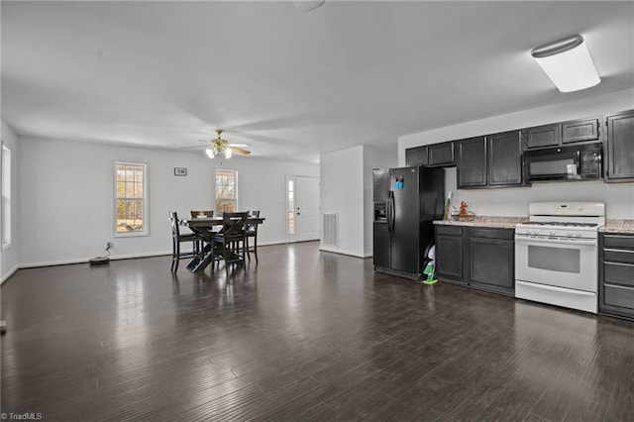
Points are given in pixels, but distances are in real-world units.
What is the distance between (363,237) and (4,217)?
20.8 ft

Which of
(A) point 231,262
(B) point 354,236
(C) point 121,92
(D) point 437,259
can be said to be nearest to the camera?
(C) point 121,92

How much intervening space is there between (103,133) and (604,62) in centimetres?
701

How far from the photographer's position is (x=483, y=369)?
2.17 meters

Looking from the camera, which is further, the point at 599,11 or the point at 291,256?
the point at 291,256

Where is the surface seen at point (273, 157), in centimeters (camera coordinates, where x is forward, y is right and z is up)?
(841, -117, 147)

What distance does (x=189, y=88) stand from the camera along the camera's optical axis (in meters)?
3.44

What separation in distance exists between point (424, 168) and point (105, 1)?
4.16m

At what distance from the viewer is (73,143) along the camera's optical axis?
20.4 feet

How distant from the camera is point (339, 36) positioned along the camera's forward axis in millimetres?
2391

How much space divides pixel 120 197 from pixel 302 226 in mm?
4843

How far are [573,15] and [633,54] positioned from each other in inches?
45.4

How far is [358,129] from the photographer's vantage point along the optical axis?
5379 mm

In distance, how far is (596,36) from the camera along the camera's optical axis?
2410 mm

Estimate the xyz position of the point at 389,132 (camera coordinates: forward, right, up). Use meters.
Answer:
(5.54, 1.31, 1.42)

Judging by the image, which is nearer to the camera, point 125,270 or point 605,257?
point 605,257

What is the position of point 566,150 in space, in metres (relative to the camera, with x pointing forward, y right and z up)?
(3.60, 2.91, 0.71)

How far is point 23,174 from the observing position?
5.75m

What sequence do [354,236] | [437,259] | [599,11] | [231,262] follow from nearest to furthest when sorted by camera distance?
[599,11]
[437,259]
[231,262]
[354,236]

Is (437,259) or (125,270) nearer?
(437,259)

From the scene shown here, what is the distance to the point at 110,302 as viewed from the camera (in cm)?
371

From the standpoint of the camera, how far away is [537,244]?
11.8 feet

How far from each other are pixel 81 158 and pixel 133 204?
1307 mm
